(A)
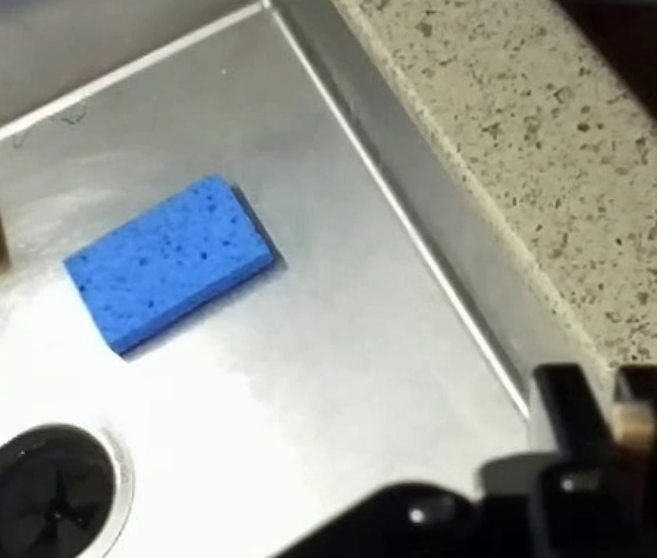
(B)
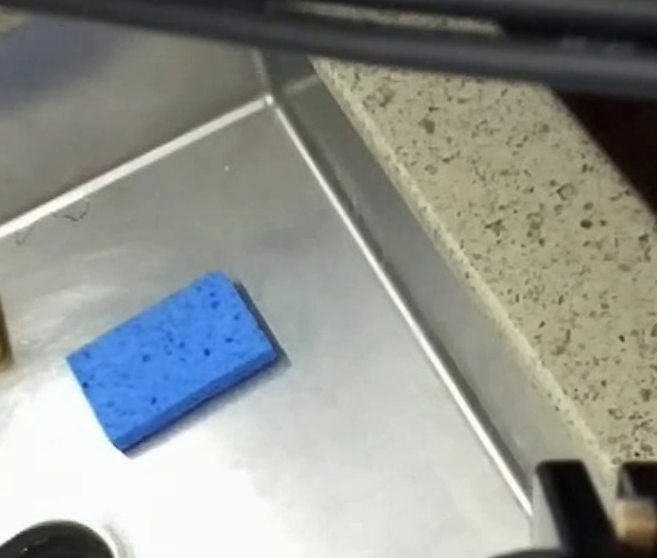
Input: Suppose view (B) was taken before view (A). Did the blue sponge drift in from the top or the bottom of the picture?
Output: the bottom
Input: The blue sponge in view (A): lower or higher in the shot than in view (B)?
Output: higher
